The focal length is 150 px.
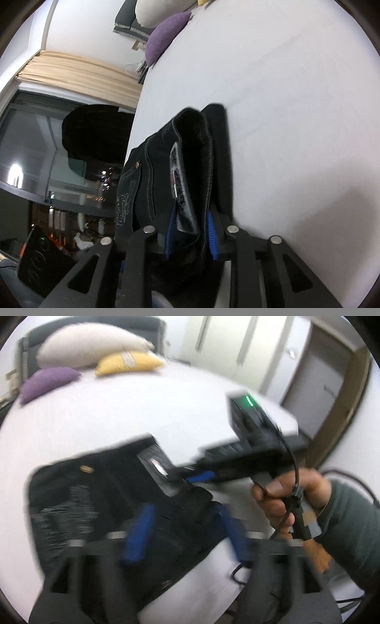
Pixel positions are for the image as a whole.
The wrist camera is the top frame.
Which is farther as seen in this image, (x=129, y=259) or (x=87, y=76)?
(x=87, y=76)

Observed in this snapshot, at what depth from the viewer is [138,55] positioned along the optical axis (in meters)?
1.47

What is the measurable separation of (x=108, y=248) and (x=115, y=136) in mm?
1213

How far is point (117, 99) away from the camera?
4.575ft

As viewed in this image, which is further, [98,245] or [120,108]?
[120,108]

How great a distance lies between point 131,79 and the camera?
156.3cm

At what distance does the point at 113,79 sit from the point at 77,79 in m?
0.45

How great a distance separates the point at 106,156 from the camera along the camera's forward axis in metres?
1.10

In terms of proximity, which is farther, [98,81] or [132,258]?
[98,81]

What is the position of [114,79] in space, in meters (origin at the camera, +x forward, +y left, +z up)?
(1.401, 0.911, 0.985)

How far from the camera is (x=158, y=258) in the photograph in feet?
0.21

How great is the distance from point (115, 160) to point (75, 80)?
1079 millimetres

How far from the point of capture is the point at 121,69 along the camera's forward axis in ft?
4.91

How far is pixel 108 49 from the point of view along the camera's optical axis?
1240 millimetres

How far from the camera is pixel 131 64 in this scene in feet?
5.09

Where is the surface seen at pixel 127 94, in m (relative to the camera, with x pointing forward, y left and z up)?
(1.483, 0.729, 0.780)

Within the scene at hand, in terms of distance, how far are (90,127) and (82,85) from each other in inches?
27.00
